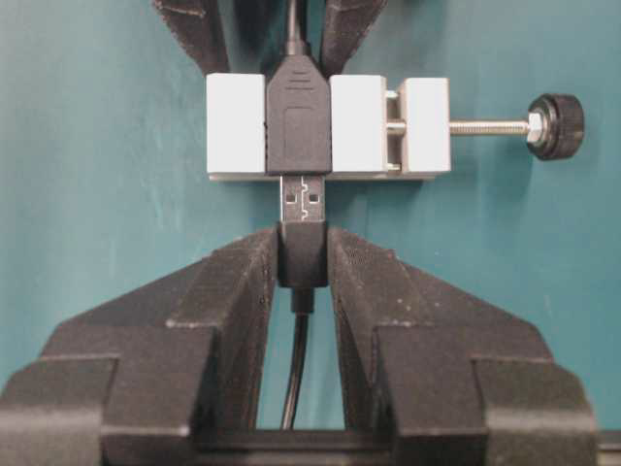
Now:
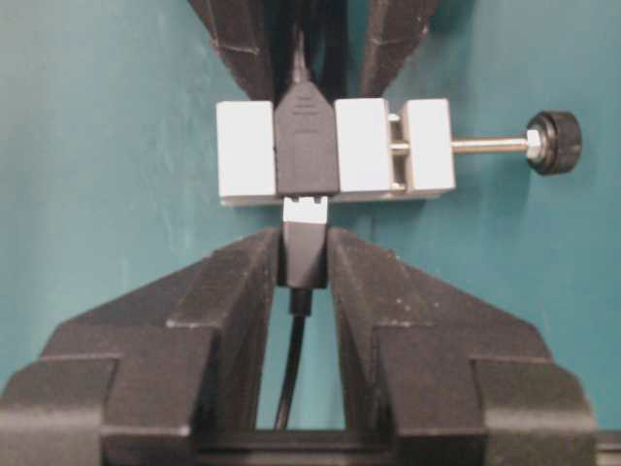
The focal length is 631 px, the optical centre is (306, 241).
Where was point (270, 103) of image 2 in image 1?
[262, 76]
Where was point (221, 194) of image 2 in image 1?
[209, 170]
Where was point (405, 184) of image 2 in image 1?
[399, 165]
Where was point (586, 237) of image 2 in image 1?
[586, 225]
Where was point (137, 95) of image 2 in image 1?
[126, 69]
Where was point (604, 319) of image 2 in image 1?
[602, 310]
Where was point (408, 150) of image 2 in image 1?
[404, 130]
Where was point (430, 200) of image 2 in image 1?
[425, 183]
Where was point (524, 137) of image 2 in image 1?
[525, 120]
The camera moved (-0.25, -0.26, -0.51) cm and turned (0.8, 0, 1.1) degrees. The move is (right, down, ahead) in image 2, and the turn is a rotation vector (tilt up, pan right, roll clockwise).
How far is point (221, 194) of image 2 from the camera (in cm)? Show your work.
Same point in image 1: (209, 170)
Lens distortion: small
Corrected for the turn = (209, 170) rotated by (-0.8, 0, -1.1) degrees = (208, 181)
Parallax in x = 208 - 221 = -13 px
Pixels from centre = 208 - 306 = -98 px
Depth = (focal length × move right - pixels from centre × move ahead) / parallax = (631 × (-0.25) - (-98) × (-0.51)) / (-13) = (-157.75 - 49.98) / (-13) = -207.73 / (-13) = 16.0 cm
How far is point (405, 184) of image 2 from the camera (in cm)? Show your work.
Same point in image 1: (399, 165)
Lens distortion: small
Corrected for the turn = (399, 165) rotated by (-0.8, 0, -1.1) degrees = (397, 172)
Parallax in y = 172 - 184 = -12 px
Pixels from centre = 172 - 241 = -69 px
Depth = (focal length × move down - pixels from centre × move ahead) / parallax = (631 × (-0.26) - (-69) × (-0.51)) / (-12) = (-164.06 - 35.19) / (-12) = -199.25 / (-12) = 16.6 cm
